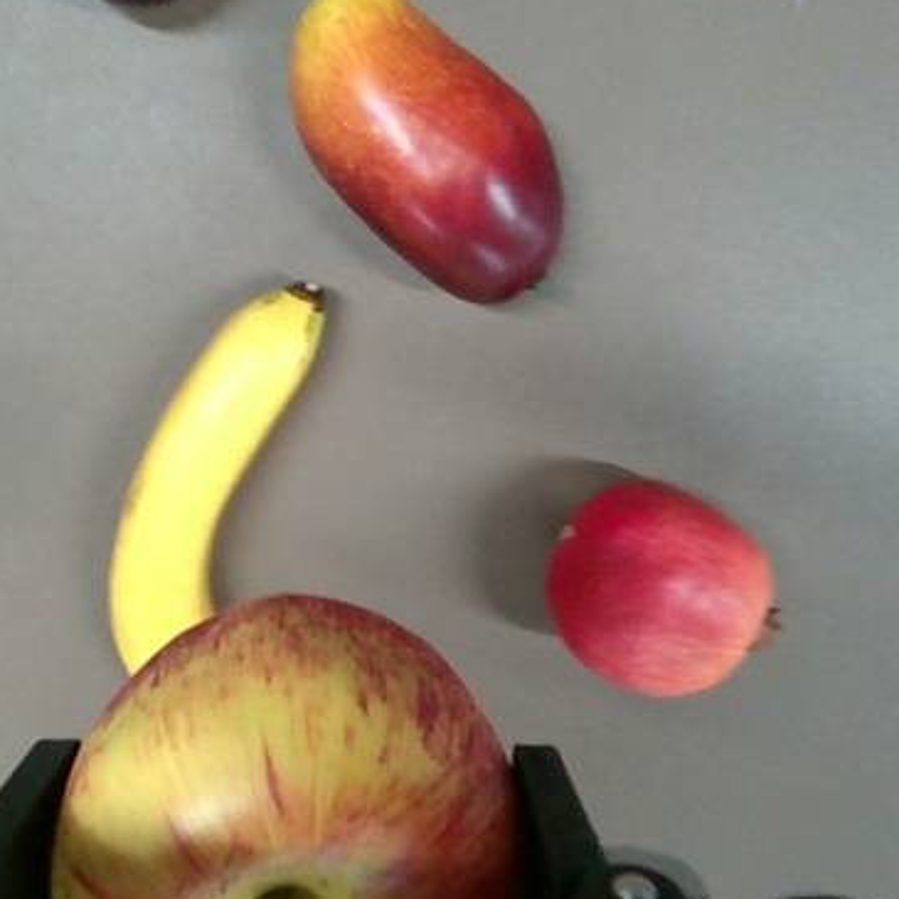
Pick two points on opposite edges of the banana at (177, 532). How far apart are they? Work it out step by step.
Actual size ≈ 15.8 cm
Edges: (123, 666), (276, 289)
Size in pixels = √((276 - 123)² + (666 - 289)²) = 407 px
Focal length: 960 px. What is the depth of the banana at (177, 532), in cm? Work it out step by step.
Distance = focal length × actual size / size in pixels = 960 × 15.8 / 407 = 37.3 cm
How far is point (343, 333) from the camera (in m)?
0.376
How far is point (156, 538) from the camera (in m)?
0.357
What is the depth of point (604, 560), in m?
0.333
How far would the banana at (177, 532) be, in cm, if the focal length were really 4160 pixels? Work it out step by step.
Distance = focal length × actual size / size in pixels = 4160 × 15.8 / 407 = 161.5 cm
